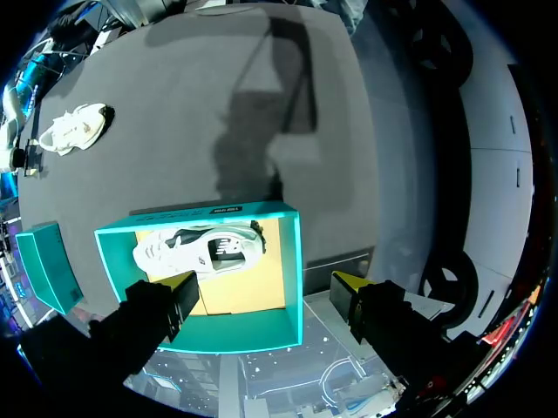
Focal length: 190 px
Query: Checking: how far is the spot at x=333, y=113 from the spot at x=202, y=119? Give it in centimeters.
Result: 30.2 cm
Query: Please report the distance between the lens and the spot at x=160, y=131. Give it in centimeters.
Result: 33.4 cm
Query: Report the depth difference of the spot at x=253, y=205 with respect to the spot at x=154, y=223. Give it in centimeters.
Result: 9.7 cm
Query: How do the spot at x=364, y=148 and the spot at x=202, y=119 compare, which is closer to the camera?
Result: the spot at x=202, y=119
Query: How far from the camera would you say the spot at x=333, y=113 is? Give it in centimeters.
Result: 38.6 cm
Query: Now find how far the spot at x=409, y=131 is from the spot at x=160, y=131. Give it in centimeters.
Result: 160.2 cm
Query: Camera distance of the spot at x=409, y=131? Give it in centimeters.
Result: 108.6 cm
